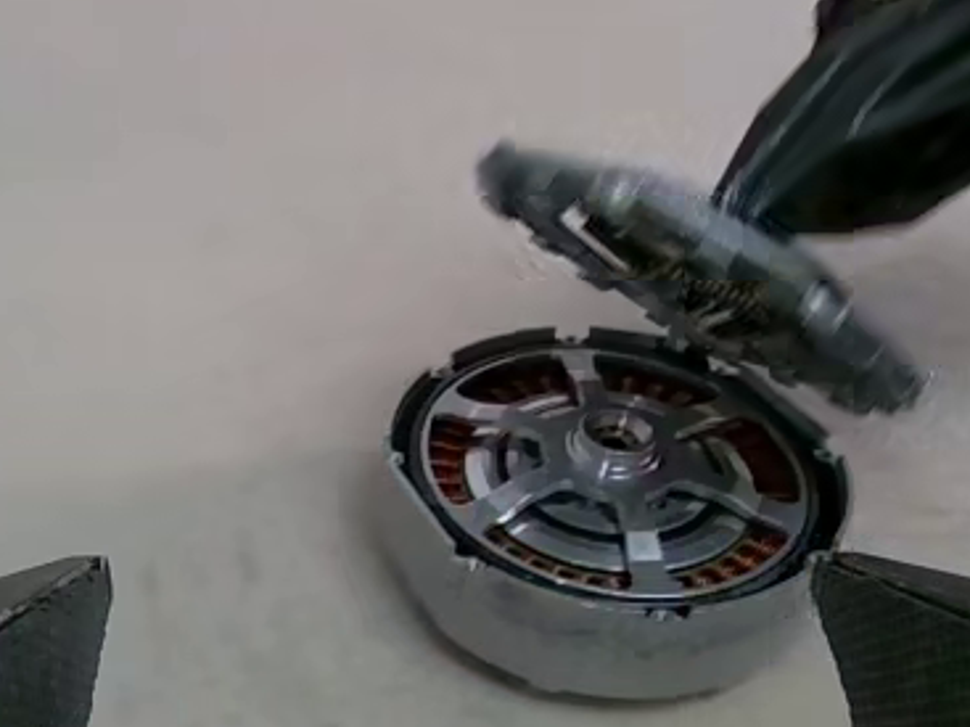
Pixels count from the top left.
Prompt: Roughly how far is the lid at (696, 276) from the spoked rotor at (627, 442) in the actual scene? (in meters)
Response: 0.036 meters

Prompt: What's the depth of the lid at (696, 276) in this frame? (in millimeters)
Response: 164 millimeters

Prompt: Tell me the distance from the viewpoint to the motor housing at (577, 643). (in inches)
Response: 6.5 inches

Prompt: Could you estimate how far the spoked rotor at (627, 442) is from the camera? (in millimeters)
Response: 190 millimeters

